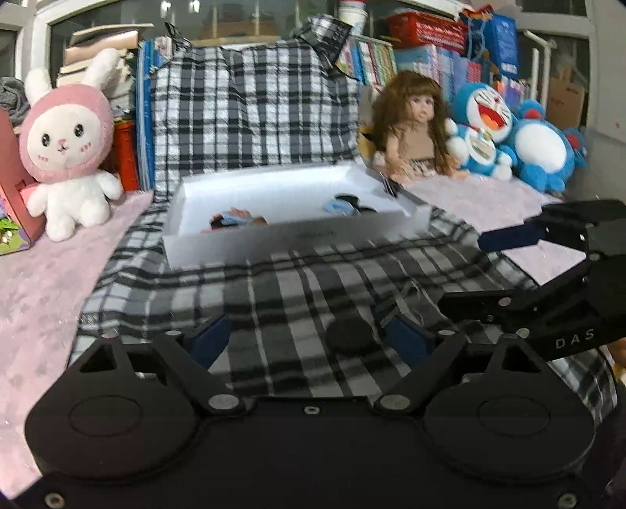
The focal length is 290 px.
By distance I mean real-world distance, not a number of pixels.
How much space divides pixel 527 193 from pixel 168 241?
0.677 m

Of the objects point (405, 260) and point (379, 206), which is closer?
point (405, 260)

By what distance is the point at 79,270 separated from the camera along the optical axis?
0.849ft

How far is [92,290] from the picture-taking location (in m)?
0.232

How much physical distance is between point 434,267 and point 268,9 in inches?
32.92

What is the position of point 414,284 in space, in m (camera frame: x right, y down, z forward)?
(0.091, 0.033, 0.247)

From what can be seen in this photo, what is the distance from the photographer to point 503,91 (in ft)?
1.990

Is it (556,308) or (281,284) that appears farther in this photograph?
(281,284)

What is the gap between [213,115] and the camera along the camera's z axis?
1.461 ft

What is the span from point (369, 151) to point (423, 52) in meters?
0.320

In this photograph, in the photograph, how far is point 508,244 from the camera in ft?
0.642

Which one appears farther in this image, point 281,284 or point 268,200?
point 268,200

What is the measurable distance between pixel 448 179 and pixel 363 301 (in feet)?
1.480

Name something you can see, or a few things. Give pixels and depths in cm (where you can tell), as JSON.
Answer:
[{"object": "pink bunny plush", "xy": [66, 156]}, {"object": "white tray", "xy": [297, 234], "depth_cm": 29.1}, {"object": "upright plaid bag", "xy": [250, 109], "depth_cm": 48.1}, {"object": "black round disc", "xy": [349, 333], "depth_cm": 19.6}, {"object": "plaid cloth", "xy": [282, 297], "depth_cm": 23.4}, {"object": "doll", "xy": [411, 129], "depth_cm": 53.7}]

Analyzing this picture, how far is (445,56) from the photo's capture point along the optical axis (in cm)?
59.4

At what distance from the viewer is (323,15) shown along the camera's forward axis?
1.487ft

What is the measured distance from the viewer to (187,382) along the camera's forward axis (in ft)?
0.209

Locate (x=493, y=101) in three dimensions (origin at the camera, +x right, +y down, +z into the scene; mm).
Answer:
(434, -343, 532)
